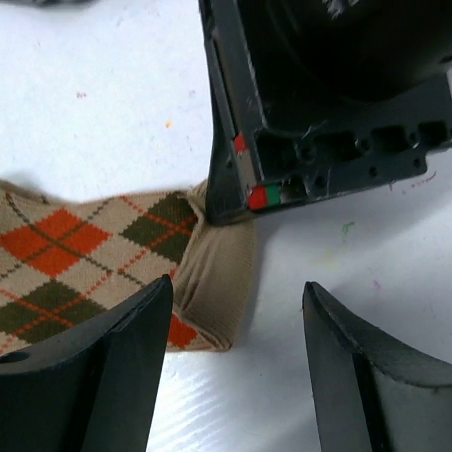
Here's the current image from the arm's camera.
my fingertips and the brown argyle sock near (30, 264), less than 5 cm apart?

No.

